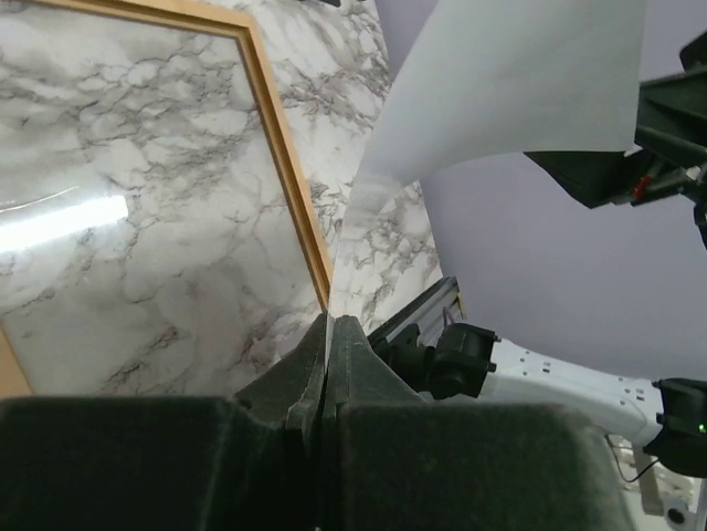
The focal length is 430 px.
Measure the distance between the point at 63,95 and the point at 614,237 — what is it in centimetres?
75.7

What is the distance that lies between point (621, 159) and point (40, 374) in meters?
0.47

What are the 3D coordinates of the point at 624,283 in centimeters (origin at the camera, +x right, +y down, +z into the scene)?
(45.1, 2.2, 72.1)

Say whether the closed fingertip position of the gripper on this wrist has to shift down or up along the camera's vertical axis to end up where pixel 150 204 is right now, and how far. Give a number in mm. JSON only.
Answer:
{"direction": "up", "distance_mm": 74}

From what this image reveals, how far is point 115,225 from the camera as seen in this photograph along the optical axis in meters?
0.33

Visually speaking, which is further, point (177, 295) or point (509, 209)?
point (509, 209)

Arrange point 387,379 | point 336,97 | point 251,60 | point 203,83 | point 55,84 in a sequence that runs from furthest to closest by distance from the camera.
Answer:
point 336,97
point 251,60
point 203,83
point 55,84
point 387,379

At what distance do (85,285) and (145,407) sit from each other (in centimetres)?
32.4

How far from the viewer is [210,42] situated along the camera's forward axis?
17.10 inches

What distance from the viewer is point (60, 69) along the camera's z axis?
1.025ft

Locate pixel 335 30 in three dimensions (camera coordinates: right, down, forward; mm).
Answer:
(-32, -359, 642)

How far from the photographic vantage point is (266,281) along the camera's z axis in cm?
45.4

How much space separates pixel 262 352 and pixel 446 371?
0.23 metres

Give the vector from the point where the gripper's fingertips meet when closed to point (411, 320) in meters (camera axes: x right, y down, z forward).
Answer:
(0.096, 0.061, 0.554)

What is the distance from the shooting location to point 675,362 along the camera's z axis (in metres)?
0.72

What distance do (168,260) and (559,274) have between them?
661 millimetres

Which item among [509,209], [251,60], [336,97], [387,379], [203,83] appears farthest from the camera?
[509,209]

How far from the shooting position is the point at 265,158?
47.9 centimetres

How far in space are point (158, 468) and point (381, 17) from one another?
2.935 ft

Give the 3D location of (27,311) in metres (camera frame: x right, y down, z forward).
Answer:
(-0.212, 0.026, 0.275)

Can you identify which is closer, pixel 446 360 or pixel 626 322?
pixel 446 360

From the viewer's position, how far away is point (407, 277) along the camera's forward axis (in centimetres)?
72.0

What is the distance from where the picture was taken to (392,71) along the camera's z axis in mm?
791

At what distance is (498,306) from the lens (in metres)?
0.84

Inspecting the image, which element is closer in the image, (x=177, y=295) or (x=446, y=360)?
(x=177, y=295)

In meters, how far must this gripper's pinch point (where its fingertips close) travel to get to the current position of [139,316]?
0.25

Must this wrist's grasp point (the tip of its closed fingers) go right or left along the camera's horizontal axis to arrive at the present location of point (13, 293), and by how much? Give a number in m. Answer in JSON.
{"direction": "left", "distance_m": 0.210}
